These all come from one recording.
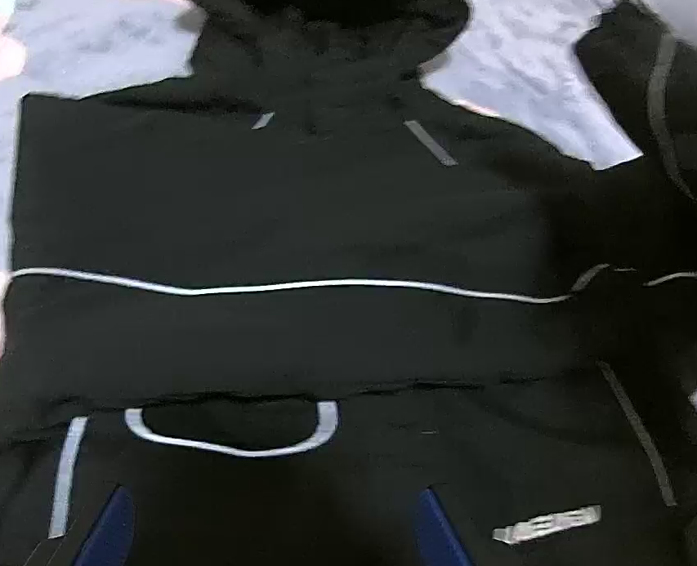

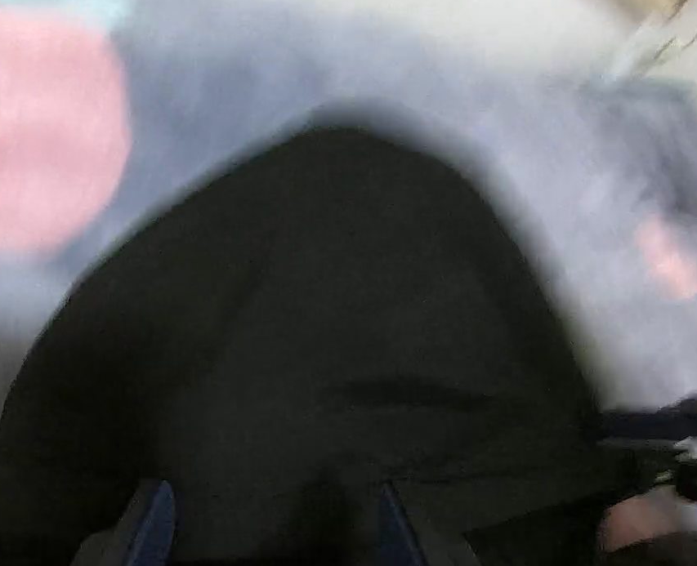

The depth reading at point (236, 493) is 137 millimetres.
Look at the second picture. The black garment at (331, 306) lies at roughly 186 millimetres from the camera.
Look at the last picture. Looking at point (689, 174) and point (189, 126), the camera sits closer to point (189, 126).
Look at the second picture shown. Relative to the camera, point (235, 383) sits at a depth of 155 millimetres.
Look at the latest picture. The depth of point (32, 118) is 177 millimetres.
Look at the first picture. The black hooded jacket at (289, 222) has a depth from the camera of 317 millimetres.
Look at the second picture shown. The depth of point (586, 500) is 205 millimetres.
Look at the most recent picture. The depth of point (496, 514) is 178 millimetres.
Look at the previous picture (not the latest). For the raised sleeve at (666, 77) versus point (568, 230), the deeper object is point (568, 230).
